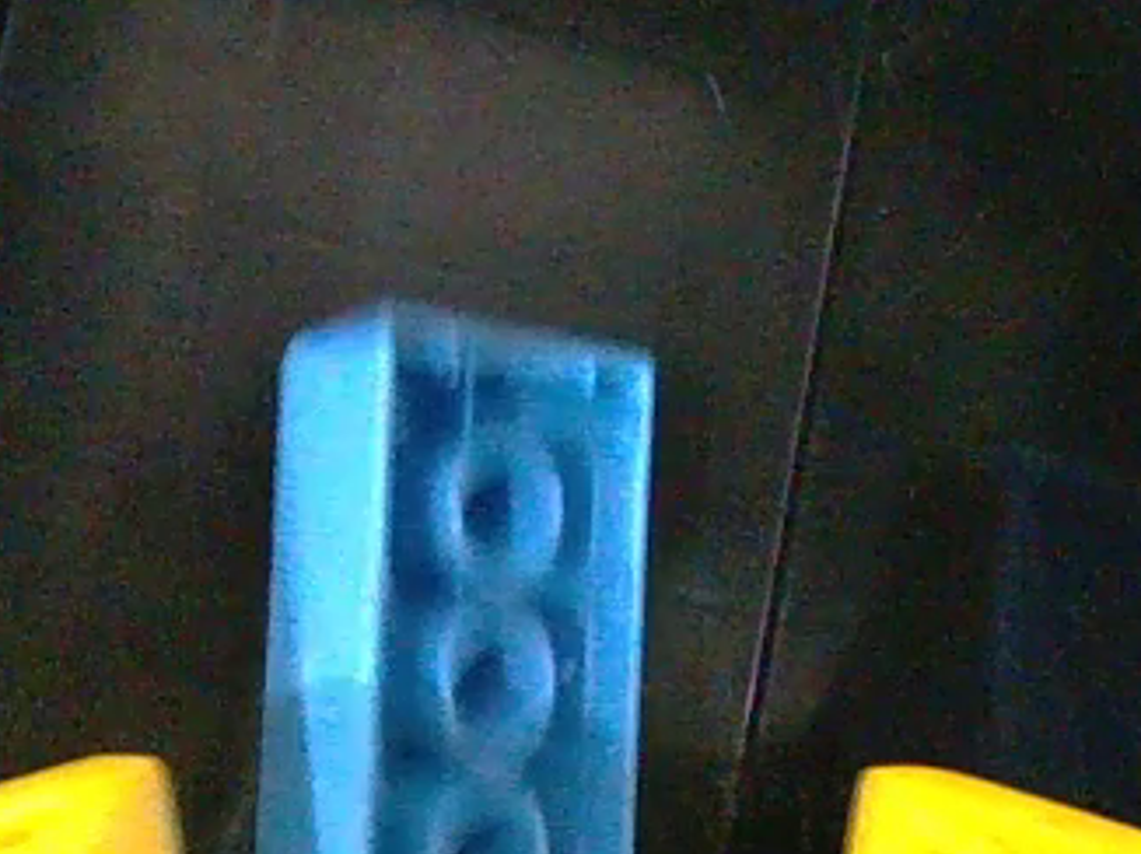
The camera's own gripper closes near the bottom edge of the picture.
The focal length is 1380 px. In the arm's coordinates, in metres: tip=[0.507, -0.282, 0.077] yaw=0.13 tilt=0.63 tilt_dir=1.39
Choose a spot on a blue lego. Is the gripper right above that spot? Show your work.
Blue lego: at (456, 691)
Where the gripper would land: (447, 763)
Offset right in the picture ≈ 0.001 m
Offset up in the picture ≈ 0.006 m
Picture right, in the arm's axes = (cos(yaw), sin(yaw)) = (cos(0.13), sin(0.13)) = (0.992, 0.130)
Picture up, in the arm's axes = (-sin(yaw), cos(yaw)) = (-0.130, 0.992)
Move = offset right × picture right + offset up × picture up = 0.001 × (0.992, 0.130) + 0.006 × (-0.130, 0.992) = (0.000, 0.006) m
Target = tip + move = (0.507, -0.282) + (0.000, 0.006) = (0.507, -0.276) m
Length of the move = √(0.000² + 0.006²) = 0.006 m
Lined up (within 0.02 m)? 0.006 < 0.02, so yes
